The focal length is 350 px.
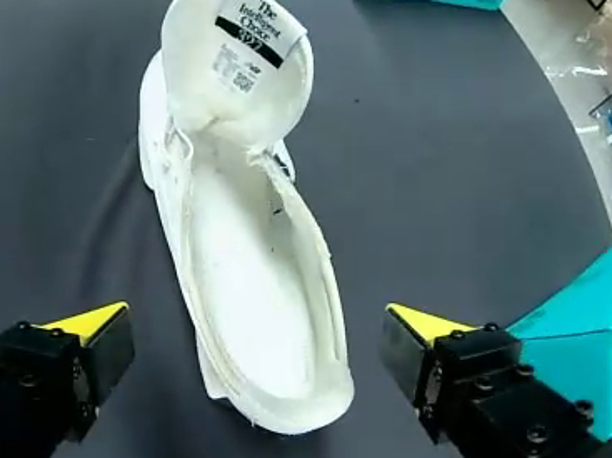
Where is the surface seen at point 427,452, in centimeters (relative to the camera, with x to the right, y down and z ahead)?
(11.2, 19.8, 24.9)

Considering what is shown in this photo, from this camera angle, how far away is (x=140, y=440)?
0.669 feet

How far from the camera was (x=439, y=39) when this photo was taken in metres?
0.381

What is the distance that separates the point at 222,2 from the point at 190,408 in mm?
251

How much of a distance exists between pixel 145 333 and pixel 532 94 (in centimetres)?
54.8

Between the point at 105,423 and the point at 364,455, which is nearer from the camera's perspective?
the point at 105,423

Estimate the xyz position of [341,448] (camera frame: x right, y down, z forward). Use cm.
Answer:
(3.3, 17.4, 23.6)

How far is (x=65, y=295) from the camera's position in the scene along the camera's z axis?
0.706 feet

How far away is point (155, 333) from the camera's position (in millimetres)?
227

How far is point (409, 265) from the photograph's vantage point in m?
0.286

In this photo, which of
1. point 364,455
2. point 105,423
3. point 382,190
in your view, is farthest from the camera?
point 382,190

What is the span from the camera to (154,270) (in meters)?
0.238

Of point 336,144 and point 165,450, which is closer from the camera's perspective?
point 165,450

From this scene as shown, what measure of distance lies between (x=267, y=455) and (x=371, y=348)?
114 millimetres

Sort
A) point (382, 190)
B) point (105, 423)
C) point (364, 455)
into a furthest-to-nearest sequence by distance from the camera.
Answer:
point (382, 190) → point (364, 455) → point (105, 423)

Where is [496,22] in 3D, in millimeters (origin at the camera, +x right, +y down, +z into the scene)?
(328, -320, 441)

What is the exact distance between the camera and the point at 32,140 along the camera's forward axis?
23.3 cm

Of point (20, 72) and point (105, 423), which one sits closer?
point (105, 423)

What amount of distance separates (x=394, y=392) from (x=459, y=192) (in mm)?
192

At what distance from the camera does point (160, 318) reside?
231 millimetres

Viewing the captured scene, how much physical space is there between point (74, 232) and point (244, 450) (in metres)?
0.211

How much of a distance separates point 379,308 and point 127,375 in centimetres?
19.7

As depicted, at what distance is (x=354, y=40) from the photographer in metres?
0.342
